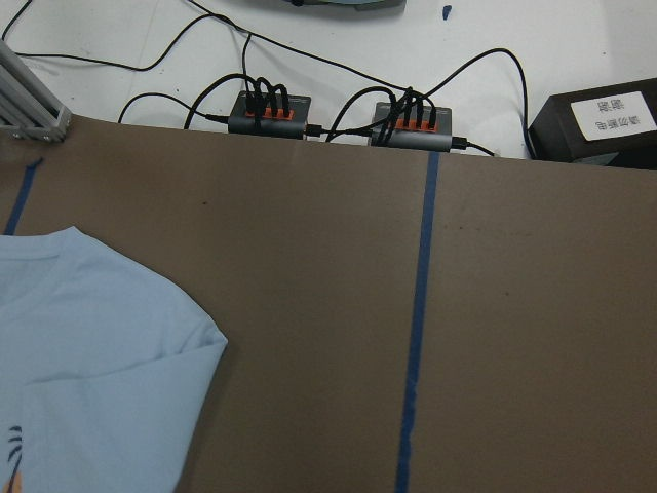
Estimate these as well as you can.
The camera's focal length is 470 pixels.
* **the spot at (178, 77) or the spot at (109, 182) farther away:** The spot at (178, 77).
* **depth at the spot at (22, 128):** 46.9 centimetres.
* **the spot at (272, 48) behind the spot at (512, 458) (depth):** 26.4 centimetres.
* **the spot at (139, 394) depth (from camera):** 40.7 centimetres.
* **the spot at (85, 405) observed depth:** 40.6 centimetres.
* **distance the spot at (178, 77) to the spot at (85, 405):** 42.9 centimetres.
